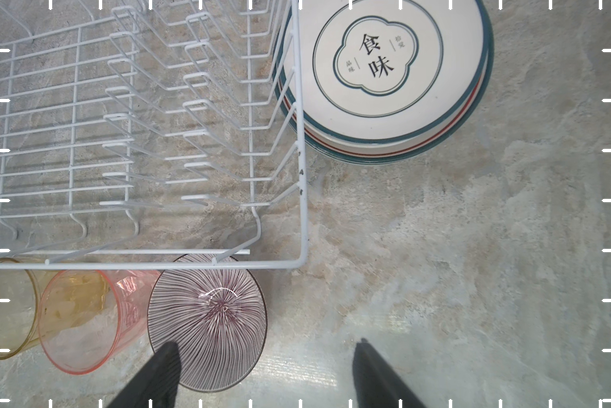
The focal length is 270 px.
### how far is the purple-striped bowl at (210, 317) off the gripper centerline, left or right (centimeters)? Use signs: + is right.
-5.7

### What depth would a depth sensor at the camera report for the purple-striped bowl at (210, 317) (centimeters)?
28.7

